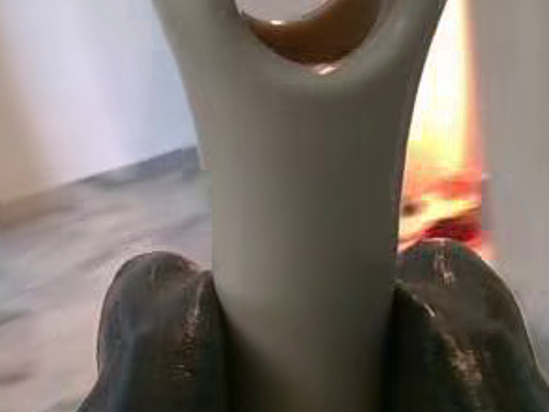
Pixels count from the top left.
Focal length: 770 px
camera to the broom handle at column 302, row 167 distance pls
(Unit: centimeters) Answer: Approximately 7 cm.
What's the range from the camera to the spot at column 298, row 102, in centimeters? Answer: I'd say 7 cm.
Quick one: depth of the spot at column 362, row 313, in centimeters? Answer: 8 cm, roughly.
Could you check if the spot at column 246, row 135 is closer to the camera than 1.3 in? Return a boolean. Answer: false
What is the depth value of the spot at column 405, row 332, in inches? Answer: Around 3 in.
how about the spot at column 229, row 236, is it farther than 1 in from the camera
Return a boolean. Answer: true
